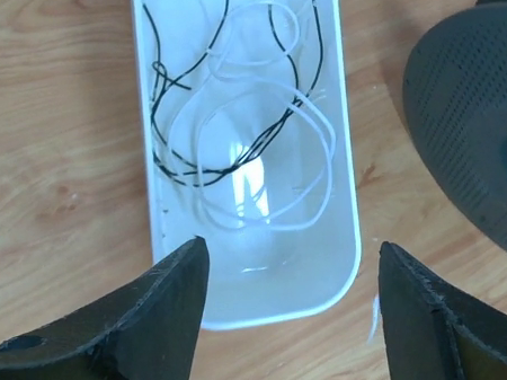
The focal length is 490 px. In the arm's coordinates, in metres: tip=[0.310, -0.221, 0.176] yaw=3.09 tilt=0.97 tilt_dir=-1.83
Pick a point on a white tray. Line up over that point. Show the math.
White tray: at (260, 281)
Spot straight below the gripper: (215, 233)
Error right in the picture ≈ 0.025 m
Error up in the picture ≈ -0.028 m
Picture right, in the arm's axes = (cos(yaw), sin(yaw)) = (cos(3.09), sin(3.09)) = (-0.999, 0.052)
Picture up, in the arm's axes = (-sin(yaw), cos(yaw)) = (-0.052, -0.999)
Move = error right * picture right + error up * picture up = 0.025 * (-0.999, 0.052) + (-0.028) * (-0.052, -0.999) = (-0.024, 0.029) m
Target = tip + move = (0.310, -0.221) + (-0.024, 0.029) = (0.286, -0.192) m
Distance to move = sqrt((-0.024)^2 + 0.029^2) = 0.038 m
Already lined up (within 0.02 m)? 0.038 >= 0.02, so no
